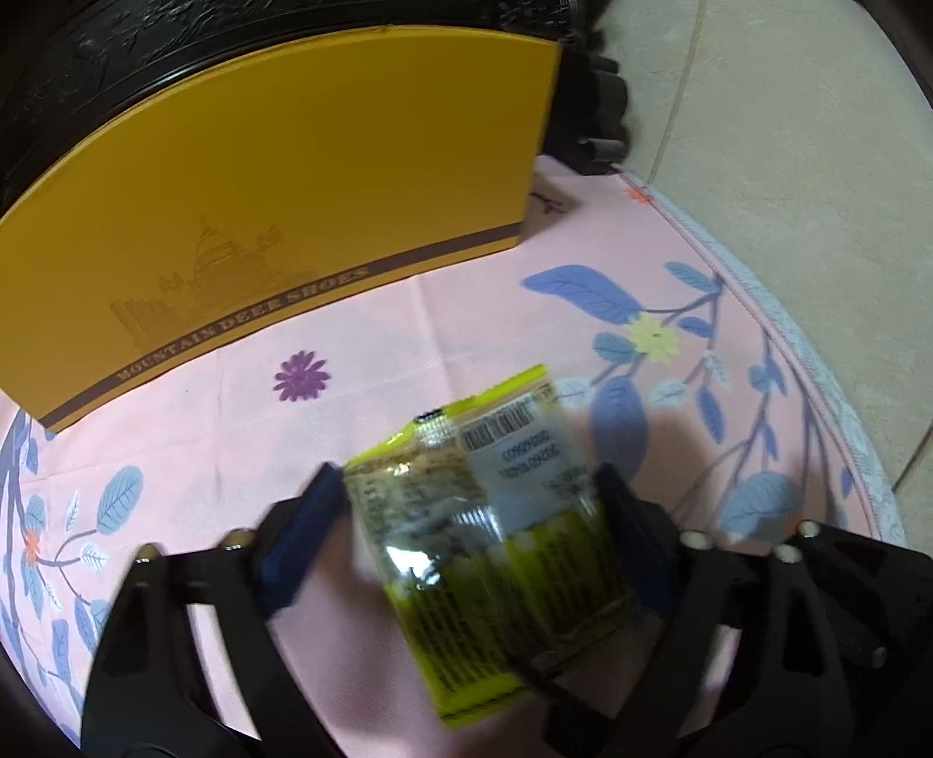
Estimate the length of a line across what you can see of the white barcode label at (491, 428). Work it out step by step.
Actual size ≈ 2.4 cm
Edge pixels: (461, 444), (533, 407)
Apparent size = sqrt((533 - 461)^2 + (444 - 407)^2) = 81 px
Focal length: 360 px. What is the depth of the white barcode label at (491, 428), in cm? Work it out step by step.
Depth = focal length * actual size / apparent size = 360 * 2.4 / 81 = 10.7 cm
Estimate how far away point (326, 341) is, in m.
0.15
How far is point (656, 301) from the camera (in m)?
0.18
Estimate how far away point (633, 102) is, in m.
0.26
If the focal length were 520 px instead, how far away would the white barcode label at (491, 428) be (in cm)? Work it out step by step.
Depth = focal length * actual size / apparent size = 520 * 2.4 / 81 = 15.4 cm
